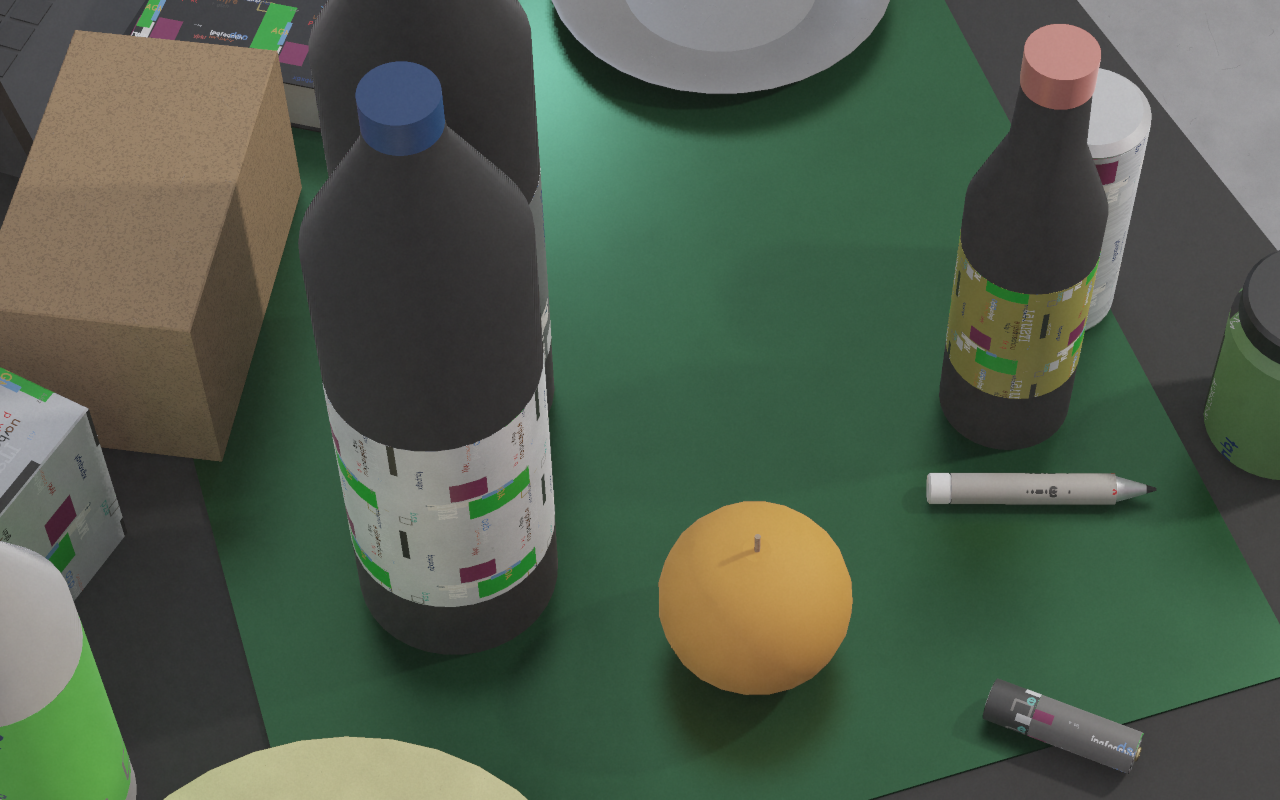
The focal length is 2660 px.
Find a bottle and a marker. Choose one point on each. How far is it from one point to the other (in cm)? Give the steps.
Bottle: at (1028, 255), depth: about 109.7 cm
Marker: at (1031, 488), depth: about 118.2 cm
Gap in the image plane: about 10.0 cm
Depth gap = 118.2 - 109.7 = 8.5 cm
Distance = sqrt(gap in the image plane^2 + depth gap^2) = sqrt(10.0^2 + 8.5^2) = 13.1 cm
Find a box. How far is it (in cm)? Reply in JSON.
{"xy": [150, 237], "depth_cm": 116.1}
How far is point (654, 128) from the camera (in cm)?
132.6
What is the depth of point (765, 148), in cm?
131.7
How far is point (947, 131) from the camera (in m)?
1.322
